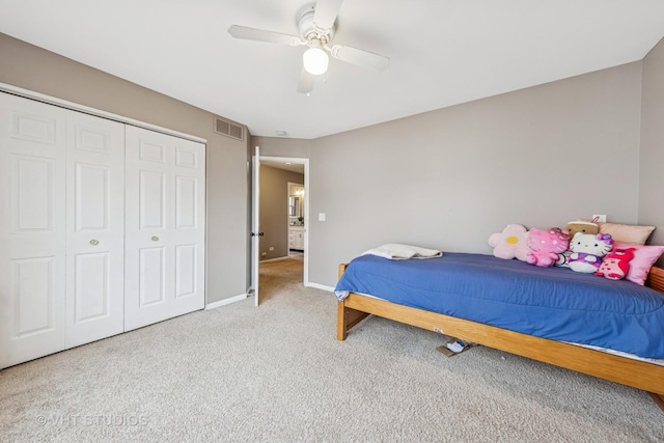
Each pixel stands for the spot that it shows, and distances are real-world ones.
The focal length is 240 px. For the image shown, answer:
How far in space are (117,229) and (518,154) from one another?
3.79m

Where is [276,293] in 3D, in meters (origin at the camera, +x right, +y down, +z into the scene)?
(-0.81, 1.04, 3.55)

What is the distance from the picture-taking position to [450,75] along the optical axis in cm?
211

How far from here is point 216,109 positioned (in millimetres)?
2822

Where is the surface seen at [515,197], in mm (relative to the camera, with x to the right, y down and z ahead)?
(1769, -231, 2365)

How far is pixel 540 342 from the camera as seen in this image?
4.81 feet

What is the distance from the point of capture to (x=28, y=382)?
160 cm

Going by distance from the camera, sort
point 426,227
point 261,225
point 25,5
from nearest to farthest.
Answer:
point 25,5
point 426,227
point 261,225

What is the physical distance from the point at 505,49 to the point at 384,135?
1.52 meters

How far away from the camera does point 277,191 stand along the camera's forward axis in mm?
6219

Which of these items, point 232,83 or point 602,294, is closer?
point 602,294

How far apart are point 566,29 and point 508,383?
7.75 ft

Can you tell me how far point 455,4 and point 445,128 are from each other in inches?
57.5

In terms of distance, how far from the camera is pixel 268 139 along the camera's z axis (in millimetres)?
3734

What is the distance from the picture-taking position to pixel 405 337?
7.41 ft

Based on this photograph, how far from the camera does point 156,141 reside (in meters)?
2.44

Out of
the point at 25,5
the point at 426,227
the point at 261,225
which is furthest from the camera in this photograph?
the point at 261,225

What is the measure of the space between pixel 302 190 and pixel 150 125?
5237 mm

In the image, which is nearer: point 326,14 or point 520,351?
point 326,14

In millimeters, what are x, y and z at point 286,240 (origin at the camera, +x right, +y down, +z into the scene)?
(-1209, 500, 6559)

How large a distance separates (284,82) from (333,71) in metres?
0.48

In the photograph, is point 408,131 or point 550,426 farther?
point 408,131

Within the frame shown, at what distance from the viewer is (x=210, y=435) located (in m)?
1.24
